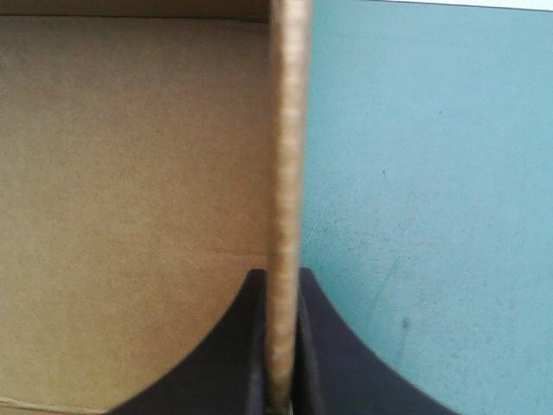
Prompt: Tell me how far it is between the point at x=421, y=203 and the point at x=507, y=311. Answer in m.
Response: 0.117

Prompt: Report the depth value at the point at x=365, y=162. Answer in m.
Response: 0.438

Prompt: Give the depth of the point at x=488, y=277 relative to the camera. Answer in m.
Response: 0.382

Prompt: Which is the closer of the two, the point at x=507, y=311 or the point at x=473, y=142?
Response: point at x=507, y=311

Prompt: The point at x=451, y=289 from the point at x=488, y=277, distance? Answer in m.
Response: 0.034

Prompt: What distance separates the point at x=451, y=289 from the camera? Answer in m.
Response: 0.383

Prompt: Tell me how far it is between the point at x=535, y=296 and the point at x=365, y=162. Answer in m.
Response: 0.190

